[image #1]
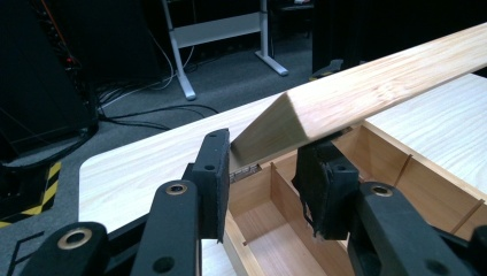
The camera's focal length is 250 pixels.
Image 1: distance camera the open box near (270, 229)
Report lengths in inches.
11.7
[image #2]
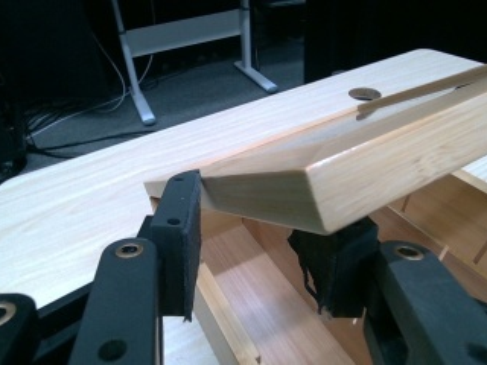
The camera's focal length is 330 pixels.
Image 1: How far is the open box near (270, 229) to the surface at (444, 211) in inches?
7.2
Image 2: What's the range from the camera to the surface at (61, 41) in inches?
68.3
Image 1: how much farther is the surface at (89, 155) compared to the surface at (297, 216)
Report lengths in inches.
44.8
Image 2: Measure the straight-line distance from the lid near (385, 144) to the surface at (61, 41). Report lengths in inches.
82.7
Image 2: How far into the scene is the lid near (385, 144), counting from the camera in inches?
2.8
